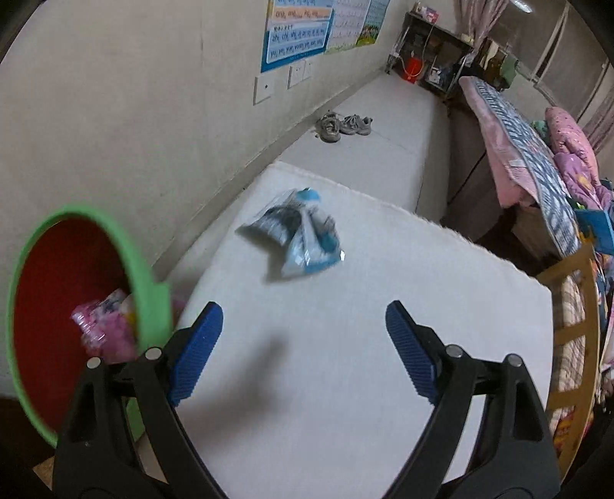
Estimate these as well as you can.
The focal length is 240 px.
**Find the distance between the green-rimmed red bin at pixel <150, 292> and the camera. Give it in inches.**
5.9 inches.

**I want to know how far the point at <201, 209> is from the camera. Give it in inches.**
24.7 inches.

**distance from camera to the point at <250, 80> (inches)?**
19.3 inches.

**From where this photo was taken, how far away is the point at <408, 126> (inches)?**
48.9 inches.

**I want to know how far the point at <330, 261> is from the camera. Give it in inches.**
7.2 inches.

